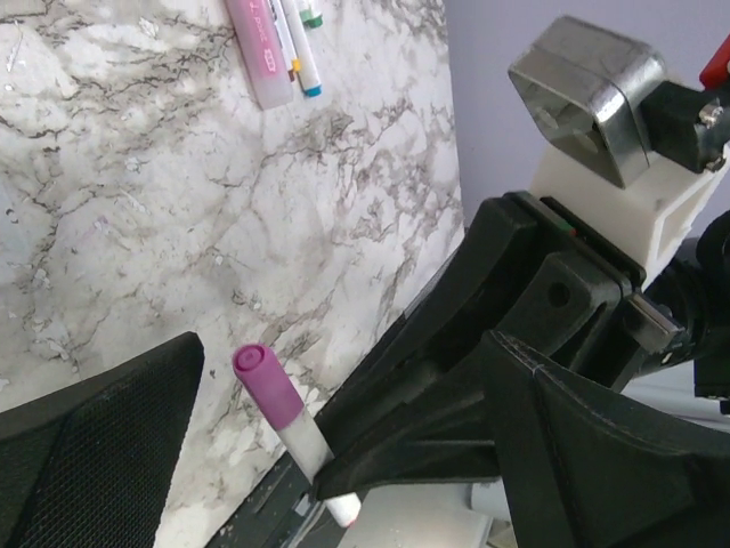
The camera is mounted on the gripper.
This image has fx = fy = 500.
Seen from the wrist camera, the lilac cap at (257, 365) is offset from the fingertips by 2.3 cm left.
